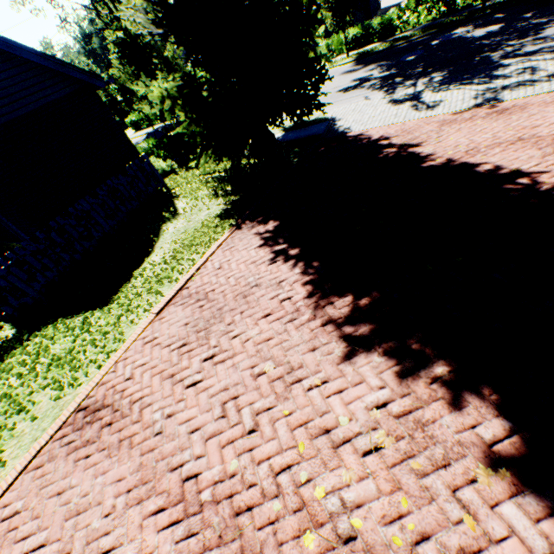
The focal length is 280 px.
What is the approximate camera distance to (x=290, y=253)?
5.68 meters

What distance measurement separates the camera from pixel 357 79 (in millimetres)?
15984

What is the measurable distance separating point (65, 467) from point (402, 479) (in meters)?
4.23

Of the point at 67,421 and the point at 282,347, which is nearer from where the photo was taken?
the point at 282,347

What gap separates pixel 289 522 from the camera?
2490 mm

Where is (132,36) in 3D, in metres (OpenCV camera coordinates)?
(-7.90, -13.17, 15.19)

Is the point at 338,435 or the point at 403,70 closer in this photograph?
the point at 338,435

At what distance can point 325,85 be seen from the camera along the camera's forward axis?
17797mm

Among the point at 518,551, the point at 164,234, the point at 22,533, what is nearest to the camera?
the point at 518,551

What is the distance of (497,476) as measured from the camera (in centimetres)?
224

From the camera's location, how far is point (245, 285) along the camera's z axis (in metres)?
5.36

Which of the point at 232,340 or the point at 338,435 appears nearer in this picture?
the point at 338,435

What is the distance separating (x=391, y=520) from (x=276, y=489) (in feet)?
3.42

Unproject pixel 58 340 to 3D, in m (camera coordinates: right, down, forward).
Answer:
(-4.82, 1.40, 6.11)

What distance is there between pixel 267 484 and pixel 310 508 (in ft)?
1.53

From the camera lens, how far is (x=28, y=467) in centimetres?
394

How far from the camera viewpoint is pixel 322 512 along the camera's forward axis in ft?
8.06

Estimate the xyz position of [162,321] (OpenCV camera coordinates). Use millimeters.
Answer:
(-2224, 864, 5371)

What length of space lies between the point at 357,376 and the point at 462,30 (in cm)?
2083

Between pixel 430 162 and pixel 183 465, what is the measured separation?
7.86m

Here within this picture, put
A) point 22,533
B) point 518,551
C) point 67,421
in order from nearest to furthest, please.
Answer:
1. point 518,551
2. point 22,533
3. point 67,421

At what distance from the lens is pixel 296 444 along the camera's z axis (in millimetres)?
2932

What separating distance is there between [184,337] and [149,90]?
8161mm
